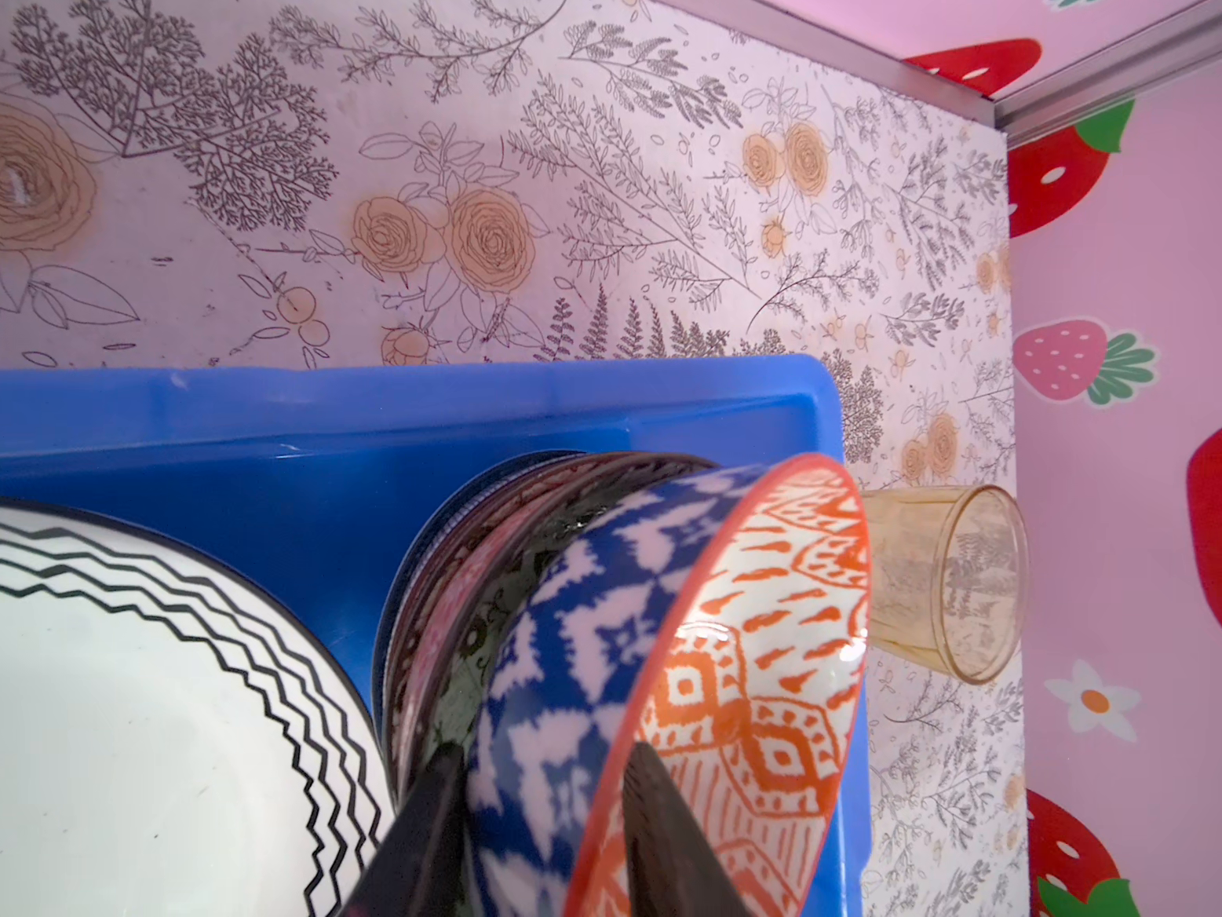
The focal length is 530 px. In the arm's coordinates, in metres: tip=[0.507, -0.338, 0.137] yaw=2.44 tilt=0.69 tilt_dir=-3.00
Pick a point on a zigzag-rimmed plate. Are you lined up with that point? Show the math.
Zigzag-rimmed plate: pixel (22, 710)
Where the gripper would land if lowered straight down: (386, 620)
Gap right in the image ≈ -0.096 m
Gap up in the image ≈ -0.005 m
Image right, in the arm's axes = (cos(yaw), sin(yaw)) = (cos(2.44), sin(2.44)) = (-0.764, 0.645)
Image up, in the arm's axes = (-sin(yaw), cos(yaw)) = (-0.645, -0.764)
Move = gap right × image right + gap up × image up = -0.096 × (-0.764, 0.645) + (-0.005) × (-0.645, -0.764) = (0.077, -0.058) m
Target = tip + move = (0.507, -0.338) + (0.077, -0.058) = (0.584, -0.396) m
Distance to move = √(0.077² + (-0.058)²) = 0.096 m
Lined up (within 0.02 m)? 0.096 ≥ 0.02, so no
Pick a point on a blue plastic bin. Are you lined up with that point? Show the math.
Blue plastic bin: pixel (226, 416)
Where the gripper would land if lowered straight down: (386, 620)
Gap right in the image ≈ -0.050 m
Gap up in the image ≈ 0.060 m
Image right, in the arm's axes = (cos(yaw), sin(yaw)) = (cos(2.44), sin(2.44)) = (-0.764, 0.645)
Image up, in the arm's axes = (-sin(yaw), cos(yaw)) = (-0.645, -0.764)
Move = gap right × image right + gap up × image up = -0.050 × (-0.764, 0.645) + 0.060 × (-0.645, -0.764) = (0.000, -0.078) m
Target = tip + move = (0.507, -0.338) + (0.000, -0.078) = (0.507, -0.416) m
Distance to move = √(0.000² + (-0.078)²) = 0.078 m
Lined up (within 0.02 m)? 0.078 ≥ 0.02, so no
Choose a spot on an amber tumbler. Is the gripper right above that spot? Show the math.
Amber tumbler: pixel (948, 581)
Where the gripper would land if lowered straight down: (386, 620)
Gap right in the image ≈ 0.214 m
Gap up in the image ≈ 0.010 m
Image right, in the arm's axes = (cos(yaw), sin(yaw)) = (cos(2.44), sin(2.44)) = (-0.764, 0.645)
Image up, in the arm's axes = (-sin(yaw), cos(yaw)) = (-0.645, -0.764)
Move = gap right × image right + gap up × image up = 0.214 × (-0.764, 0.645) + 0.010 × (-0.645, -0.764) = (-0.170, 0.130) m
Target = tip + move = (0.507, -0.338) + (-0.170, 0.130) = (0.337, -0.208) m
Distance to move = √((-0.170)² + 0.130²) = 0.214 m
Lined up (within 0.02 m)? 0.214 ≥ 0.02, so no
